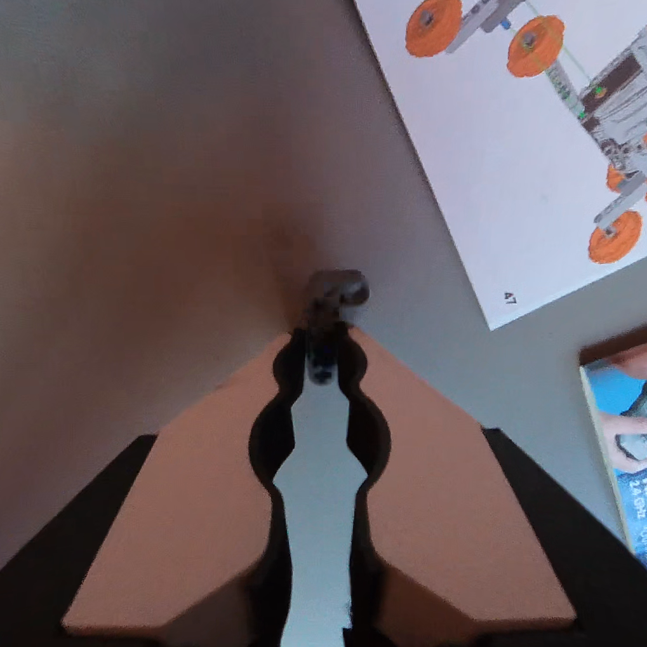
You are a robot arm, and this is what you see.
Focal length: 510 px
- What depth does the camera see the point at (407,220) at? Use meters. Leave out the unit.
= 0.152
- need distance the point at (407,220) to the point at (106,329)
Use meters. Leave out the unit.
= 0.095
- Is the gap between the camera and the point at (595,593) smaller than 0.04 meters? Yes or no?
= No
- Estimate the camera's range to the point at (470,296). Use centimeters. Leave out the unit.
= 15.4
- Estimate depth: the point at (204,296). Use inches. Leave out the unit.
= 6.1
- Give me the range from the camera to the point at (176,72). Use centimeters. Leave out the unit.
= 14.8
